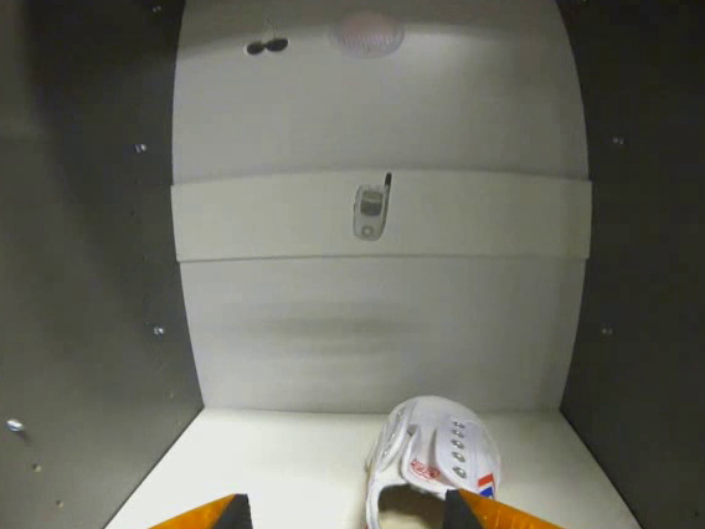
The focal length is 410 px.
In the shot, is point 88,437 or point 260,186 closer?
point 88,437

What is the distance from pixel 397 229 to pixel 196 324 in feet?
0.670

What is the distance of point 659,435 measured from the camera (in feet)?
0.590

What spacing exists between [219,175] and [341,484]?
0.967ft

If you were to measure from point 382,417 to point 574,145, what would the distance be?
326 mm

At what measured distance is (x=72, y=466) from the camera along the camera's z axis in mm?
170

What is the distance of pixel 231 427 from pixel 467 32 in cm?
45.0

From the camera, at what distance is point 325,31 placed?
0.295 metres

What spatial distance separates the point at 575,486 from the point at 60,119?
1.459ft

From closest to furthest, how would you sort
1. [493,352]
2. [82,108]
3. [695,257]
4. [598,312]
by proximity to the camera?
[695,257], [82,108], [598,312], [493,352]

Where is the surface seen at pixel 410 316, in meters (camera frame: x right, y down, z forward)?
(0.048, 0.049, 0.335)

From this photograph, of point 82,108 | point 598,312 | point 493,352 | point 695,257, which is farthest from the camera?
point 493,352

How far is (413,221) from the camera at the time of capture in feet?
1.048

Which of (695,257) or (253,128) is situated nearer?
(695,257)

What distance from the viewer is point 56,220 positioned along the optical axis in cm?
19.0

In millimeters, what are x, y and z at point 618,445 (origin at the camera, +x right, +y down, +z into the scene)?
(198, 142, 224)

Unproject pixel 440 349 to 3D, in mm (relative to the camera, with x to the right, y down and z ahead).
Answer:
(76, 83, 339)

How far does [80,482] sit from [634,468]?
36.6cm

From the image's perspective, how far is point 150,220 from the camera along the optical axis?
297 mm

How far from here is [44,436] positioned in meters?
0.155

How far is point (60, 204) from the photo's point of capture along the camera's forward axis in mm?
193

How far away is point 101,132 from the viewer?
225mm

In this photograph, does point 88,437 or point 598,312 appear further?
point 598,312
